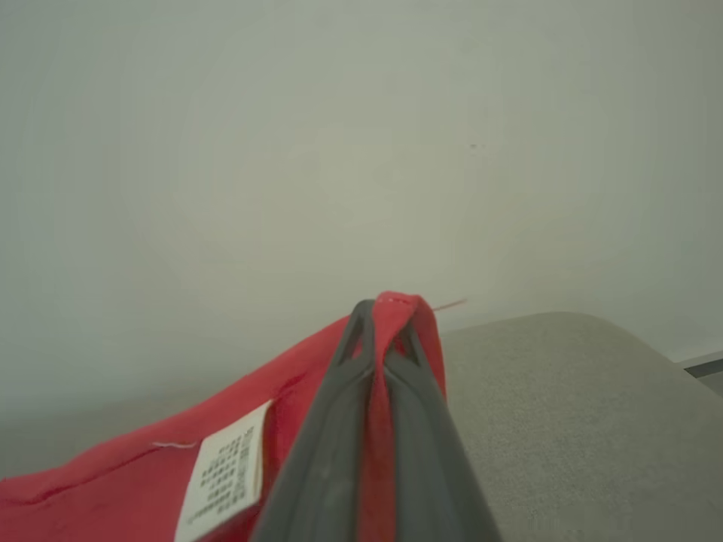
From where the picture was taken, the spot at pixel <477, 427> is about 29.6 cm away.
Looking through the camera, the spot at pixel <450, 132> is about 48.1 cm away.
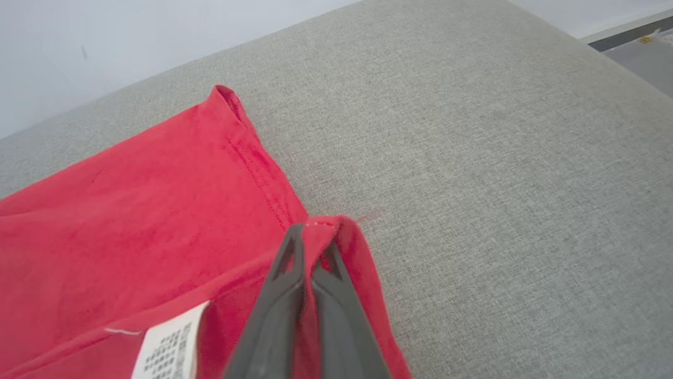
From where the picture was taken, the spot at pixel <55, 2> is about 36.8 cm away.
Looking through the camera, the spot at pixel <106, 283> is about 15.7 cm away.
